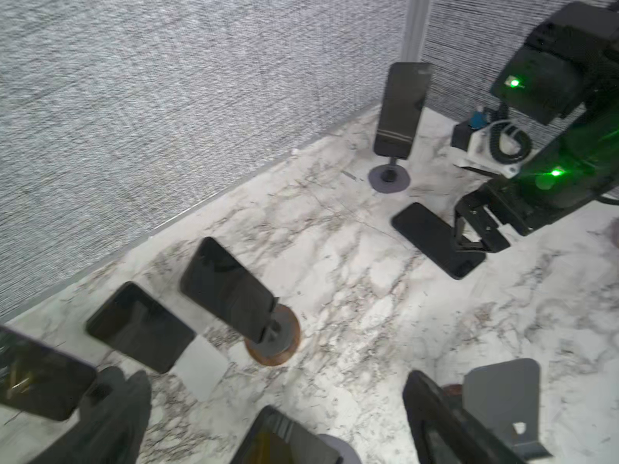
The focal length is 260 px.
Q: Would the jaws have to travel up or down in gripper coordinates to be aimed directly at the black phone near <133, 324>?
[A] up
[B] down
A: [B] down
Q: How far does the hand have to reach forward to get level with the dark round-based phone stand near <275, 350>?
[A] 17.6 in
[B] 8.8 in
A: [B] 8.8 in
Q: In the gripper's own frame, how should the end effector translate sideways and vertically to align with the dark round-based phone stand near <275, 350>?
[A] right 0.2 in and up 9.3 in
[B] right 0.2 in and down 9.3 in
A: [B] right 0.2 in and down 9.3 in
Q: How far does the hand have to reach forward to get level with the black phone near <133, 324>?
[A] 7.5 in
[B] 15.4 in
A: [A] 7.5 in
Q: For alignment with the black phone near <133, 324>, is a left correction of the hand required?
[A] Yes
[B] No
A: [A] Yes
